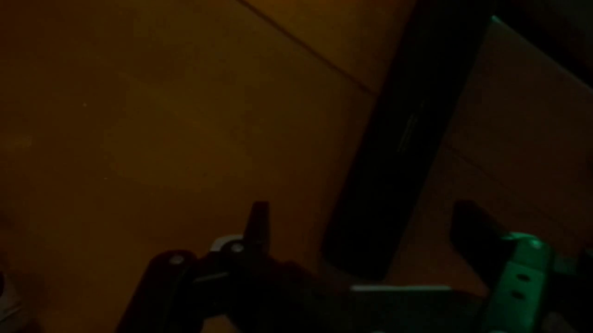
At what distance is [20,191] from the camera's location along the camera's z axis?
8.09 inches

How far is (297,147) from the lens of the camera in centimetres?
20.7

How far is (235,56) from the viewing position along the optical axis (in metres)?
0.206

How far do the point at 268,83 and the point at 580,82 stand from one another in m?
0.190

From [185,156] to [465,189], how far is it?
173mm

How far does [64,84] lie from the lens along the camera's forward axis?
0.205m

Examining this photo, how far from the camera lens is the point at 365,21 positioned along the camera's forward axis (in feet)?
0.676

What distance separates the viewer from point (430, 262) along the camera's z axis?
21.1 centimetres

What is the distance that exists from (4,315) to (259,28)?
212mm

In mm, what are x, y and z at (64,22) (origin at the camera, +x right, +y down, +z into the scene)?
(-140, -87, 203)

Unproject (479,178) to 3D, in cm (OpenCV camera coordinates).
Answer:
(11.2, 0.6, 20.9)

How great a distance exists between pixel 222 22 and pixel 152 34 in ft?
0.139

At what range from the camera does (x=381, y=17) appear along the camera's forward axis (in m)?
0.206

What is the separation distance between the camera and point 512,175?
209 millimetres

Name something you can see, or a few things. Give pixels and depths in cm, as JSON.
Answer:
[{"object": "remote", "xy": [403, 133], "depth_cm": 19.9}]
